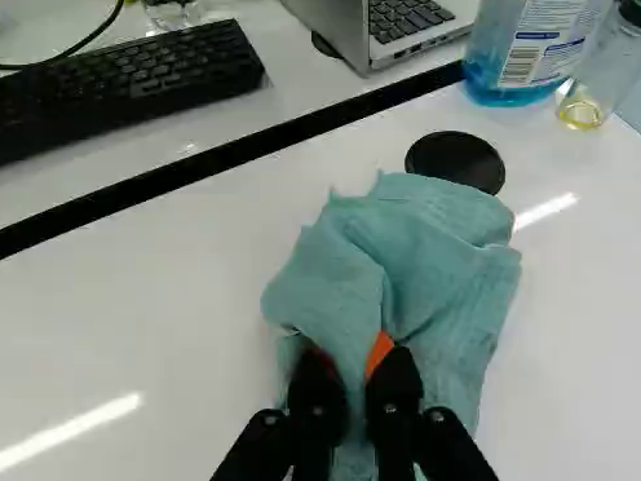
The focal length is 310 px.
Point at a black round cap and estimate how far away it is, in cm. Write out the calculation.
Pixel: (455, 159)
Edges: (411, 145), (504, 170)
Apparent size = sqrt((504 - 411)**2 + (170 - 145)**2) = 96 px
Real size ~ 8.9 cm
Depth = focal length * real size / apparent size = 310 * 8.9 / 96 = 28.7 cm
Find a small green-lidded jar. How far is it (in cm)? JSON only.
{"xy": [620, 53], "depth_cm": 24.2}
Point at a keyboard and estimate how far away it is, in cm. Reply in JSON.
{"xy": [98, 92], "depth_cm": 28.1}
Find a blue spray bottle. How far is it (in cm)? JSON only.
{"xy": [543, 27], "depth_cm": 24.7}
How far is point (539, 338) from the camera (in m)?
0.220
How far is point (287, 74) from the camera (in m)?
0.333
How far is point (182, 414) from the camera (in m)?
0.200
